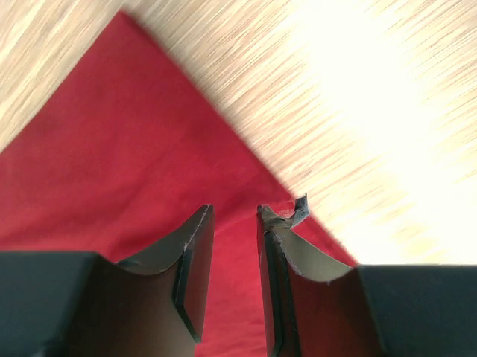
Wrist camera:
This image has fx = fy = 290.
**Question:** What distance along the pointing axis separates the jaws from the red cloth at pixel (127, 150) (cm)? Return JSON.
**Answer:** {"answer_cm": 6.1}

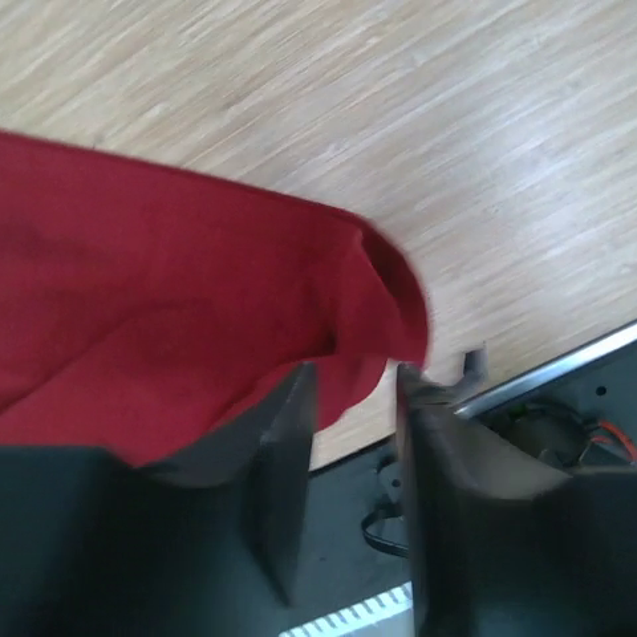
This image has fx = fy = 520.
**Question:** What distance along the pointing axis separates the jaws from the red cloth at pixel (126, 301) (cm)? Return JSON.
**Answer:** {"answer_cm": 12.6}

